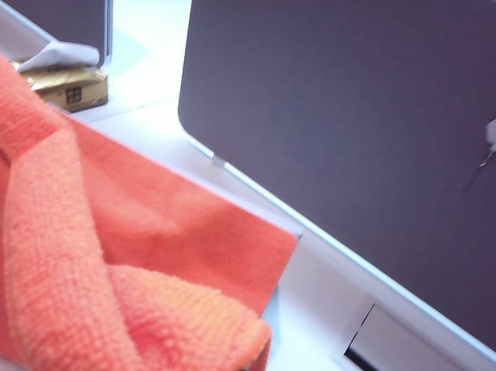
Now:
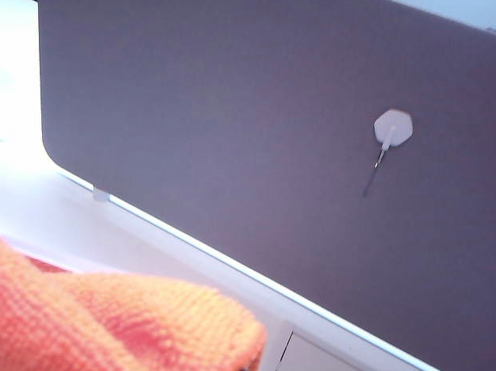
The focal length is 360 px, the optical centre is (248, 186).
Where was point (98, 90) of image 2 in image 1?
[232, 74]
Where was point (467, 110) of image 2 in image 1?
out of view
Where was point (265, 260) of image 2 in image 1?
[356, 237]
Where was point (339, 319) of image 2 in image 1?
[419, 301]
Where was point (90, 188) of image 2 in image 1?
[210, 155]
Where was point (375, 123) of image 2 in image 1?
[488, 125]
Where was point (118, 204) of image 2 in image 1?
[231, 171]
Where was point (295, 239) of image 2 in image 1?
[389, 222]
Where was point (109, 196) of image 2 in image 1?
[224, 164]
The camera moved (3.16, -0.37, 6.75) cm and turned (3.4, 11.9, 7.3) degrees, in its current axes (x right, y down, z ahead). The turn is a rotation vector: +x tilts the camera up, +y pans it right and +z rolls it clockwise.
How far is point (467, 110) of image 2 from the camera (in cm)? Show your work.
Same point in image 1: out of view, so can't triangulate
Depth ≈ 28.4 cm
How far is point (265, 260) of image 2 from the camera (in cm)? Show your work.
Same point in image 1: (356, 237)
Lens distortion: small
Without the rotation = (356, 237) rotated by (-3.4, -11.9, -7.3) degrees = (286, 247)
Shift in x = 286 - 265 = 21 px
Pixels from centre = 286 - 248 = 38 px
Depth = (focal length * move right - pixels from centre * move ahead) / shift = (360 * 3.16 - 38 * 6.75) / 21 = (1137.6 - 256.5) / 21 = 881.1 / 21 = 42.0 cm
